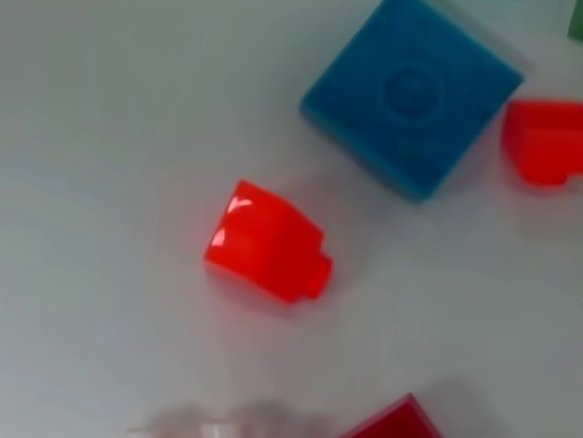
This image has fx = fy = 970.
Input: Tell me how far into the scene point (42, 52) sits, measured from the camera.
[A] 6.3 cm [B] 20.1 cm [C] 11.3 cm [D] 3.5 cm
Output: B
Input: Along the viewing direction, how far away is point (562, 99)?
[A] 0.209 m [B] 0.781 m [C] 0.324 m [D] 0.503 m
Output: A
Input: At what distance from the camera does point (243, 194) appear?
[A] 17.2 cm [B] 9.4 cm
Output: A
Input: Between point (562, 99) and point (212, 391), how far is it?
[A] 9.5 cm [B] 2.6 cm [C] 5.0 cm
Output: A
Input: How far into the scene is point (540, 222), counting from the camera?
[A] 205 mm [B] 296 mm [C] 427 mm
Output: A
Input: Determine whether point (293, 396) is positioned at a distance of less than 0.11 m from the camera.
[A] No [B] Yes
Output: A
